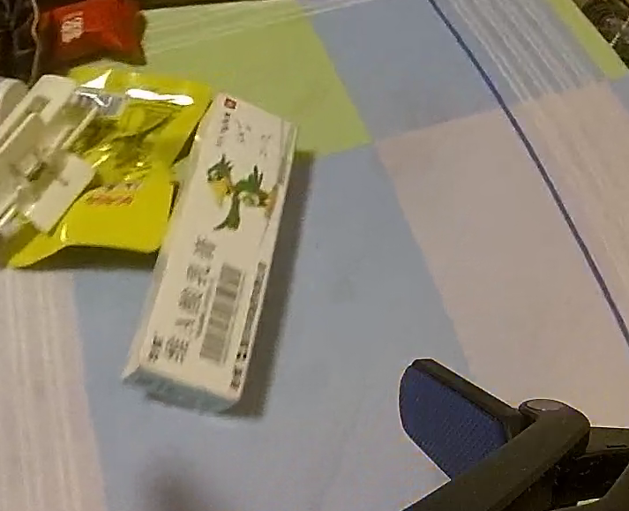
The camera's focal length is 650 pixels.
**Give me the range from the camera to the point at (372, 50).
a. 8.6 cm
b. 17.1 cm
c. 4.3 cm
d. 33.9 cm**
d

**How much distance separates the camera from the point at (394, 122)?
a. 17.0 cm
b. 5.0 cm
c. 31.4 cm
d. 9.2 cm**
c

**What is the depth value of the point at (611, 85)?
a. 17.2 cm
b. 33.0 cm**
b

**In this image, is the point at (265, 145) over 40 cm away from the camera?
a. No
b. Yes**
a

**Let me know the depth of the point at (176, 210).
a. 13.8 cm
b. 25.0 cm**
b

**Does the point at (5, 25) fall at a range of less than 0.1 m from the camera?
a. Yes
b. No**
b

